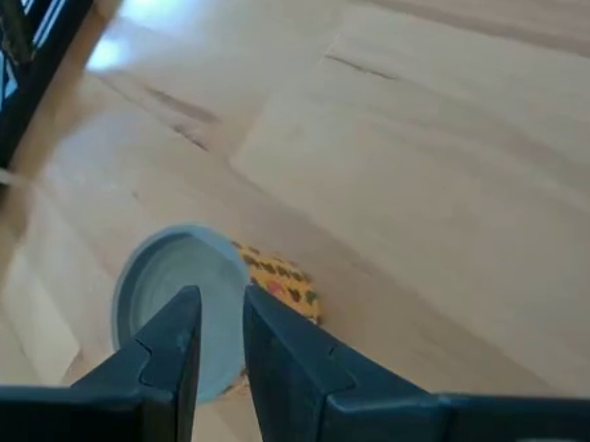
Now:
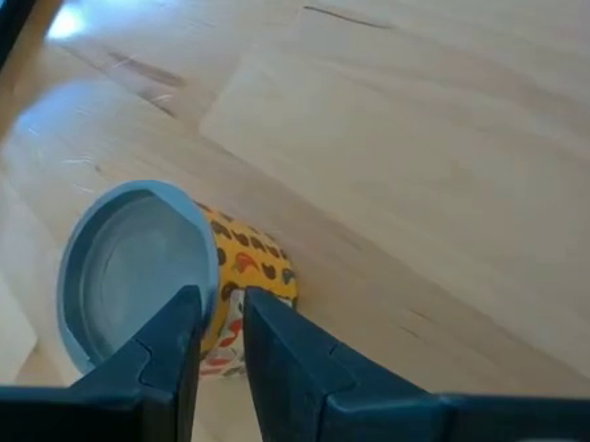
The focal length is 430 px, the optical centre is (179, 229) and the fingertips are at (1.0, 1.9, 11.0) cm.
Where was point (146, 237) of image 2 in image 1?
[187, 269]
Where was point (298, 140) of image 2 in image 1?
[319, 177]
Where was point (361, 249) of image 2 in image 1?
[376, 275]
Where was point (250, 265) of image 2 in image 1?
[278, 290]
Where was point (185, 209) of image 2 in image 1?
[222, 247]
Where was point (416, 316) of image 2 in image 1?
[424, 338]
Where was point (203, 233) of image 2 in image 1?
[238, 268]
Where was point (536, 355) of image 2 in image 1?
[532, 378]
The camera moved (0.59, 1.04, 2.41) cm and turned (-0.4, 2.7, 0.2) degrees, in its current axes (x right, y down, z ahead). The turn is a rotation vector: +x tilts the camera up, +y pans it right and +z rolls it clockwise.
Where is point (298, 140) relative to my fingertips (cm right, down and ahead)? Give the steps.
Match in image 1: (319, 177)
Lens distortion: small
With the camera's turn undone = (319, 177) rotated by (0.4, -2.7, -0.2) degrees = (297, 174)
Disparity in y = 174 − 140 = 34 px
Pixels from centre = 174 − 229 = -55 px
Depth = (focal length × move down − pixels from centre × move ahead) / disparity = (430 × 1.04 − (-55) × 2.41) / 34 = (447.2 − (-132.55)) / 34 = 579.75 / 34 = 17.1 cm
Right of the camera = (x − centre x) × depth / focal length = (298 − 179) × 17.1 / 430 = 4.7 cm
Down from the camera = (y − centre y) × depth / focal length = (140 − 229) × 17.1 / 430 = -3.5 cm
Offset = (right, down, depth) − fingertips = (4.7, -3.5, 17.1) − (1.0, 1.9, 11.0) = (3.7, -5.4, 6.1) cm
Between the fingers? no
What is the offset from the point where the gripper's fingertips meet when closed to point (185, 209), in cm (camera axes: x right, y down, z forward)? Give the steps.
Match in image 1: (222, 247)
Lens distortion: small
With the camera's turn undone = (222, 247) rotated by (0.4, -2.7, -0.2) degrees = (202, 244)
Disparity in y = 244 − 209 = 35 px
Pixels from centre = 244 − 229 = 15 px
Depth = (focal length × move down − pixels from centre × move ahead) / disparity = (430 × 1.04 − 15 × 2.41) / 35 = (447.2 − 36.15) / 35 = 411.05 / 35 = 11.7 cm
Right of the camera = (x − centre x) × depth / focal length = (185 − 179) × 11.7 / 430 = 0.2 cm
Down from the camera = (y − centre y) × depth / focal length = (209 − 229) × 11.7 / 430 = -0.5 cm
Offset = (right, down, depth) − fingertips = (0.2, -0.5, 11.7) − (1.0, 1.9, 11.0) = (-0.8, -2.4, 0.7) cm
Between the fingers? no
